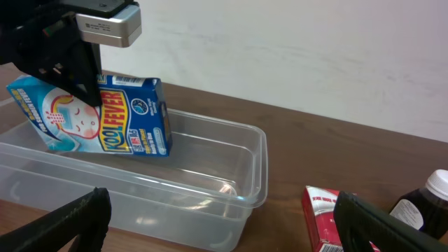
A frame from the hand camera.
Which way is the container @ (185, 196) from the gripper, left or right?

left

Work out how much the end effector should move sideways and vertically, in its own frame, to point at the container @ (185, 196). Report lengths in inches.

1.3 in to the left, 3.0 in down

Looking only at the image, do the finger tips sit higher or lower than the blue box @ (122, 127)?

lower

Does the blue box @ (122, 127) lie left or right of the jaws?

left

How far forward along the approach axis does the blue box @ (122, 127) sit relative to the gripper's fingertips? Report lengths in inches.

7.2 in

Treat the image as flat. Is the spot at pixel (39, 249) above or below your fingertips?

below

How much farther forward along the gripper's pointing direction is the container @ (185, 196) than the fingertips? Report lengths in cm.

9.0 cm

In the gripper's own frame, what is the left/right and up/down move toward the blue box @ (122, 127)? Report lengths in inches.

4.9 in to the left, 1.9 in down

